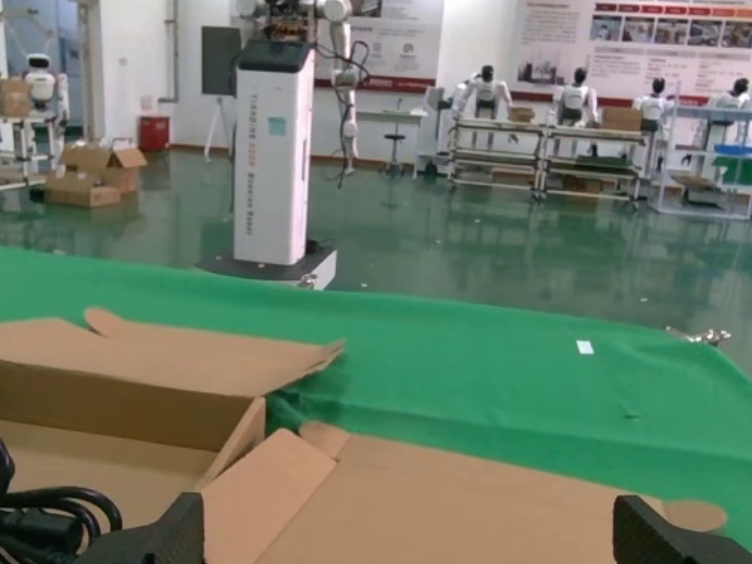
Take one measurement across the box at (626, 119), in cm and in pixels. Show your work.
True size ≈ 35.4 cm
Endpoints: (603, 119), (640, 119)
Size in the image = 640 − 603 = 37 px
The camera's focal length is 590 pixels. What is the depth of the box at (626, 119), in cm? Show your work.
Distance = focal length × true size / size in the image = 590 × 35.4 / 37 = 564.5 cm
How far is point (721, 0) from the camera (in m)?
5.785
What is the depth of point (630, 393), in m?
0.597
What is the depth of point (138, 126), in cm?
687.2
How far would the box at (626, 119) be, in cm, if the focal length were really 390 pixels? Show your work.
Distance = focal length × true size / size in the image = 390 × 35.4 / 37 = 373.1 cm
